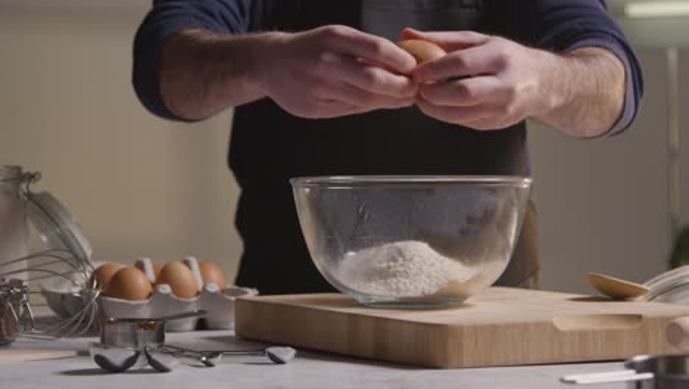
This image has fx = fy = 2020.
Question: Say how far the egg carton located at x=180, y=305 is from the metal measuring spoon located at x=268, y=352. In meters, please. Tell me briefly.
Answer: They're about 0.32 meters apart.

Question: How long is it, the jar lid located at x=56, y=223, in meters? Tell me briefly.
Answer: I make the jar lid located at x=56, y=223 about 0.10 meters.

